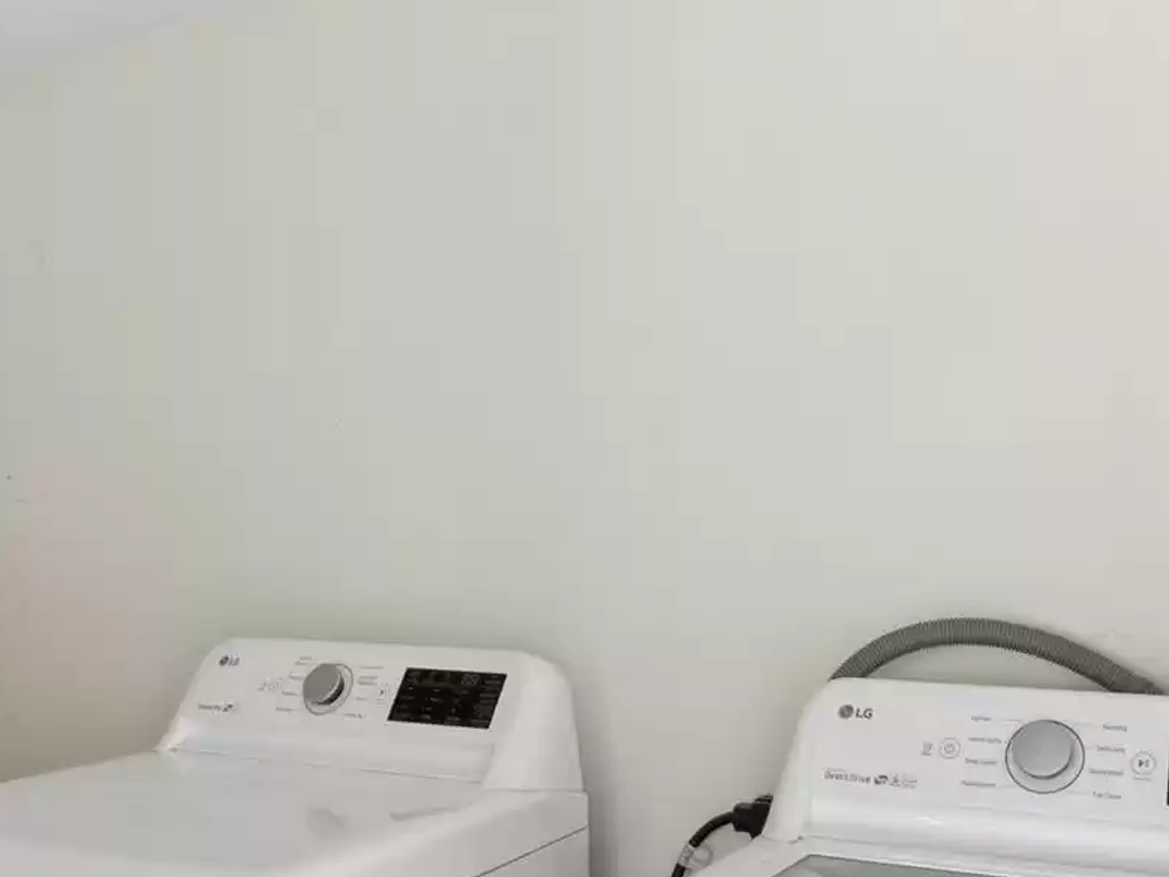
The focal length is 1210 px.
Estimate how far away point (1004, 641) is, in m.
1.289
